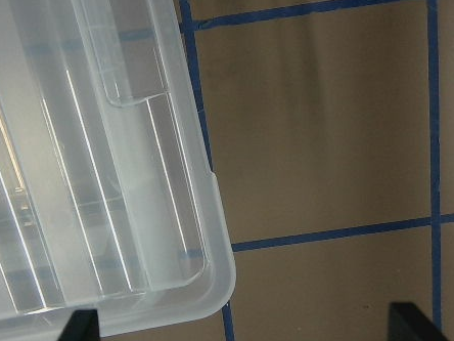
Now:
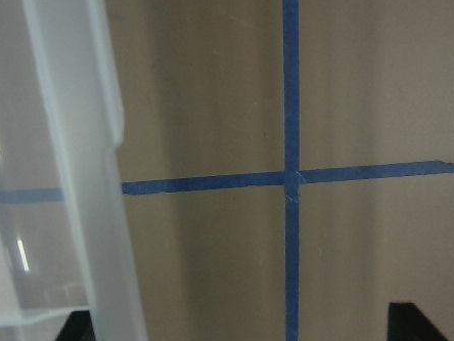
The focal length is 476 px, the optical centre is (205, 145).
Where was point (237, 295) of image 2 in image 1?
[393, 92]
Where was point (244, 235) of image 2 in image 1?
[398, 40]
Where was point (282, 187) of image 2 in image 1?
[425, 0]
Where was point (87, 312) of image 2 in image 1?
on the gripper
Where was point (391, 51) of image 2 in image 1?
out of view
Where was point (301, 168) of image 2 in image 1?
out of view
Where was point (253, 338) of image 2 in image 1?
[404, 129]
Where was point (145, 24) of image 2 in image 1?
out of view
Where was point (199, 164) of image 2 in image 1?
out of view
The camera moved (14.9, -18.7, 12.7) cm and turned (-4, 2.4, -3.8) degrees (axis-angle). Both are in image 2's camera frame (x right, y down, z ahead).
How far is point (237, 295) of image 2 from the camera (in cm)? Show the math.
In image 1: (393, 92)
Lens distortion: small
Without the rotation = (393, 92) rotated by (4, -2.4, 3.8) degrees = (376, 71)
Shift in y = 71 − 295 = -224 px
Pixels from centre = 71 − 145 = -74 px
Depth = (focal length × move down − pixels from centre × move ahead) / shift = (476 × (-18.7) − (-74) × 12.7) / (-224) = (-8901.2 − (-939.8)) / (-224) = -7961.4 / (-224) = 35.5 cm
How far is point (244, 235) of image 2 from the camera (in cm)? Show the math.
In image 1: (398, 40)
Lens distortion: small
Without the rotation = (398, 40) rotated by (4, -2.4, 3.8) degrees = (386, 19)
Shift in y = 19 − 235 = -216 px
Pixels from centre = 19 − 145 = -126 px
Depth = (focal length × move down − pixels from centre × move ahead) / shift = (476 × (-18.7) − (-126) × 12.7) / (-216) = (-8901.2 − (-1600.2)) / (-216) = -7301 / (-216) = 33.8 cm
